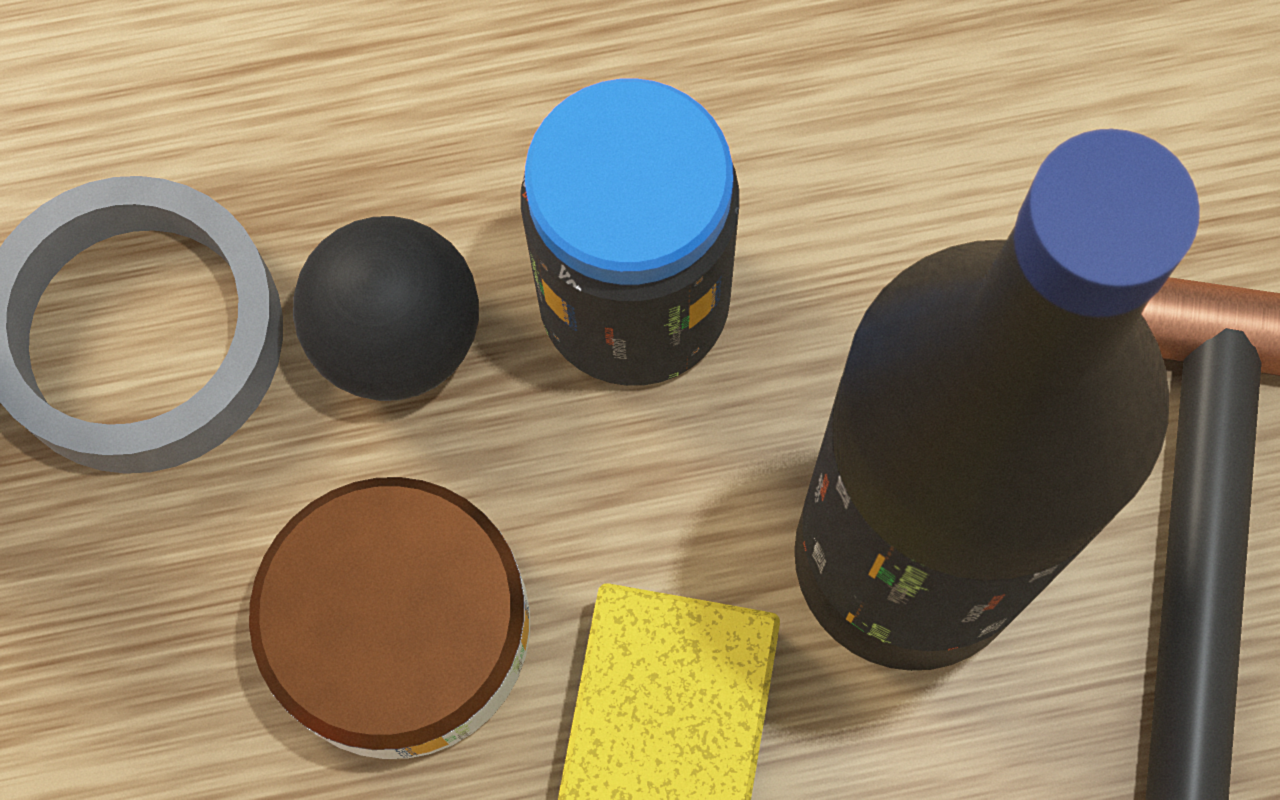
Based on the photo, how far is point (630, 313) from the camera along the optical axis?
1.892ft

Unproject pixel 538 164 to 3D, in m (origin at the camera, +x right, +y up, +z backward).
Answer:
(-0.029, 0.067, -0.557)

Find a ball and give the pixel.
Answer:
(386, 308)

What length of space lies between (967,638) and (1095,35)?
0.784 feet

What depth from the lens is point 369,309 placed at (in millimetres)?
601

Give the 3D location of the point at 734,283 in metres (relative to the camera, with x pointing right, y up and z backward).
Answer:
(0.032, 0.040, -0.664)

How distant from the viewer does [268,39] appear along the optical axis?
69.2 cm

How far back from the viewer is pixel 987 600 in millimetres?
509

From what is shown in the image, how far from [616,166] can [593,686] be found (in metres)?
0.160

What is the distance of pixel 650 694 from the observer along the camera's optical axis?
59.7 centimetres

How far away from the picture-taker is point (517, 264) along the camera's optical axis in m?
0.666

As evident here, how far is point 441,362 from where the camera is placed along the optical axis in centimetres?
61.7

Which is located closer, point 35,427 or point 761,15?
point 35,427

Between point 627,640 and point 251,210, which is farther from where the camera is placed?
point 251,210

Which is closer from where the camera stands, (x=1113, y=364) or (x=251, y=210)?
(x=1113, y=364)

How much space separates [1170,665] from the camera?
605 millimetres

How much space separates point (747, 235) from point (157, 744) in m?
0.257

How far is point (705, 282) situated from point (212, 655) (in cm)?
20.3
